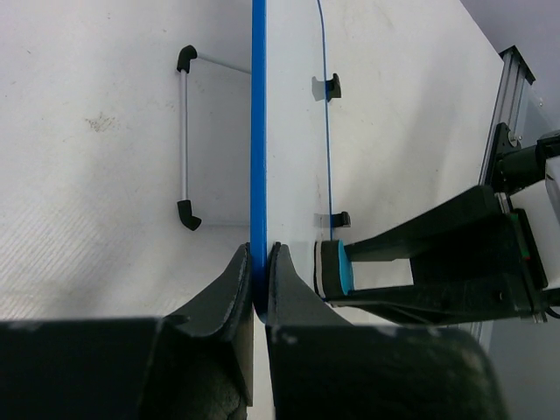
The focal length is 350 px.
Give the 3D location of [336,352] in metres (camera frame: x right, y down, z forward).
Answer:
(0.006, 0.014, 0.035)

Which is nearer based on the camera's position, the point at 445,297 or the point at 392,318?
the point at 445,297

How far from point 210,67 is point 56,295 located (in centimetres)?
22.6

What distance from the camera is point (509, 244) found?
0.672ft

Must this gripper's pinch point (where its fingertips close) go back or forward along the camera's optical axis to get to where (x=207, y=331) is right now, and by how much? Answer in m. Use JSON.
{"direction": "back", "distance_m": 0.083}

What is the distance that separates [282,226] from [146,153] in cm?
16.0

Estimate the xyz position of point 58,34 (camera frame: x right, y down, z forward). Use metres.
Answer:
(-0.163, -0.133, 0.252)

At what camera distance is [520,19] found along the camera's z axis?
25.81 inches

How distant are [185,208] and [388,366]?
0.845 ft

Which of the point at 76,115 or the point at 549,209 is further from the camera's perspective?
the point at 76,115

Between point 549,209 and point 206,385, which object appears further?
point 549,209

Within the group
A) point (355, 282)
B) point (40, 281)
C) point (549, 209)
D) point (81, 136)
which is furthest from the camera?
point (355, 282)

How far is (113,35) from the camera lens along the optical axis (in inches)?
10.79

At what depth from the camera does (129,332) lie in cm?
3.6

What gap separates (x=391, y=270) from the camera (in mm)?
394

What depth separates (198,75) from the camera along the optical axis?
0.31 m

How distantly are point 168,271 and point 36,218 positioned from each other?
94 mm

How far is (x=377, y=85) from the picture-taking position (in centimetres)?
44.6

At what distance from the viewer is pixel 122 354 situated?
0.113ft

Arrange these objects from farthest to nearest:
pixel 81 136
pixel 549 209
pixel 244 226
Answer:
pixel 244 226, pixel 81 136, pixel 549 209

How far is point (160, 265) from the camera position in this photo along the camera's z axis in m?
0.26

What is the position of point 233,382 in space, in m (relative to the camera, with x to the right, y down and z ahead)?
(-0.008, 0.032, 0.064)

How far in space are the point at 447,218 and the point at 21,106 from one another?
0.30 metres

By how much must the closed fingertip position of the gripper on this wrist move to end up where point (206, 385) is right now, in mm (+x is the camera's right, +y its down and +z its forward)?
(-6, 8, -99)

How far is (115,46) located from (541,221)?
12.77 inches

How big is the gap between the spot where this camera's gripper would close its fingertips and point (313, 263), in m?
0.10

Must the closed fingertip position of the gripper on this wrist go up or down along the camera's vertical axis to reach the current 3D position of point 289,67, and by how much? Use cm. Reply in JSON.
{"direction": "up", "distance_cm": 10.4}
